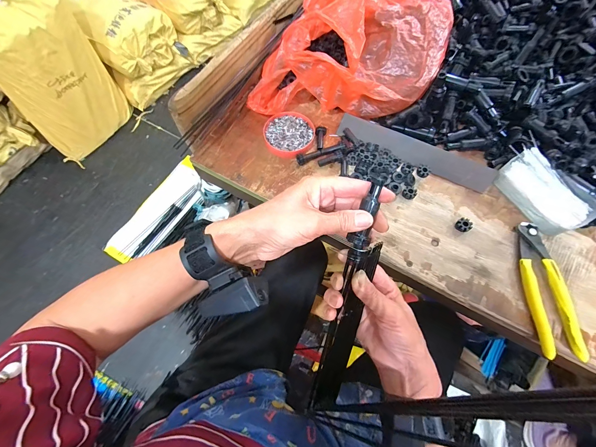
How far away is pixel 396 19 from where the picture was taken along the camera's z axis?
0.395m

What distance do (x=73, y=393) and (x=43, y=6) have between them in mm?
1382

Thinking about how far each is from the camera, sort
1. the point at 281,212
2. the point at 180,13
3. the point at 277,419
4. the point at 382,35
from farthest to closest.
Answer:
the point at 180,13 → the point at 382,35 → the point at 277,419 → the point at 281,212

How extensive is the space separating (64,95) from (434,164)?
1.509m

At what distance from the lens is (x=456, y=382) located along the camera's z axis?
0.982m

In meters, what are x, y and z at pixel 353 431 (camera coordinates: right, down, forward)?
(0.079, 0.297, 0.369)

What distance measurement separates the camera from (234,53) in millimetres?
391

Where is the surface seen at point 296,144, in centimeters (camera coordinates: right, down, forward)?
(-0.2, -12.7, 41.6)

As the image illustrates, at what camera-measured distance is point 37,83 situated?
3.395ft

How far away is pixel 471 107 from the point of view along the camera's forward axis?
1.342 ft

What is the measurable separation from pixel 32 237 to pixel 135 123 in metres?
0.760

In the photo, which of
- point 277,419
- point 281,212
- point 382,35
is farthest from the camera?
point 382,35

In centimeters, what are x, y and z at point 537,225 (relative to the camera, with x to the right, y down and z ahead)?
(33.4, 0.3, 36.0)

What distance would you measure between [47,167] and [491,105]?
1.892 meters

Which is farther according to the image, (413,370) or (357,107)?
(357,107)

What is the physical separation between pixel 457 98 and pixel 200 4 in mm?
1617

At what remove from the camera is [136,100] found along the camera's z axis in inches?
55.36

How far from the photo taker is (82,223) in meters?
1.234

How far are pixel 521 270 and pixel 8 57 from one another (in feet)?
5.179

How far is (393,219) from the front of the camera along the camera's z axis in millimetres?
372

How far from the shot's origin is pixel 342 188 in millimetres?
250

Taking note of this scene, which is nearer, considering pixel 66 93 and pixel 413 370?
pixel 413 370

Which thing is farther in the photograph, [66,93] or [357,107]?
[66,93]
